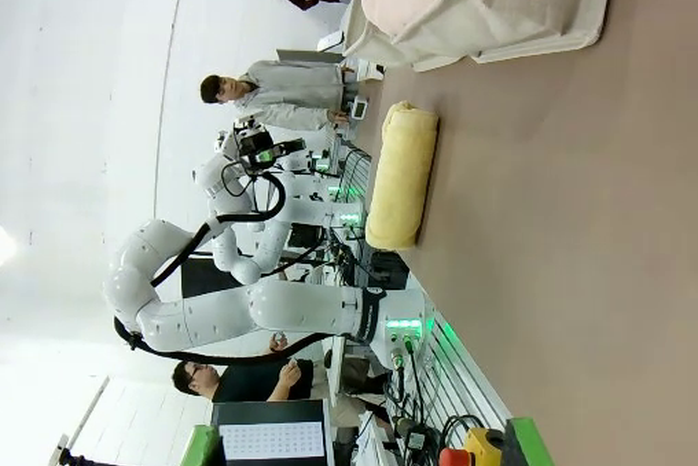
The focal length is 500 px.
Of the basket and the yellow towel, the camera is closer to the basket.
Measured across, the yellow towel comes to 7.9cm.
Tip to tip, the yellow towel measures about 21.5cm.
